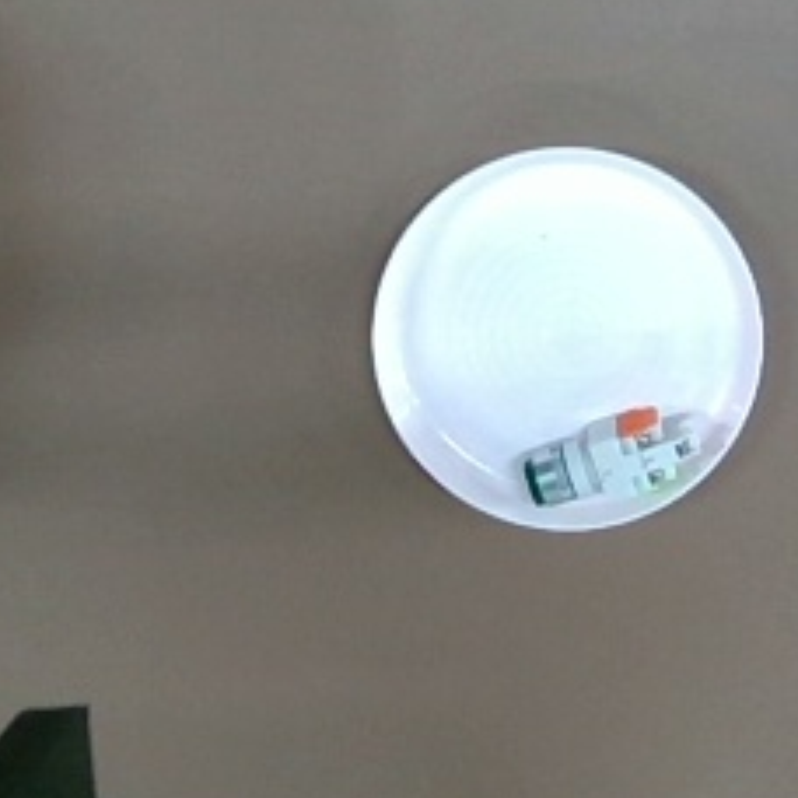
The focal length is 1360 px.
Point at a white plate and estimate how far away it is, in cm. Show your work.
Position in the image: (561, 292)
Edge pixels: (372, 339), (761, 339)
Size in the image = 761 − 372 = 389 px
Physical size ≈ 18.5 cm
Depth = focal length × physical size / size in the image = 1360 × 18.5 / 389 = 64.7 cm
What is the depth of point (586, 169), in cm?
64.0
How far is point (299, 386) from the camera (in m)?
0.665
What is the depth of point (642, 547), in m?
0.671
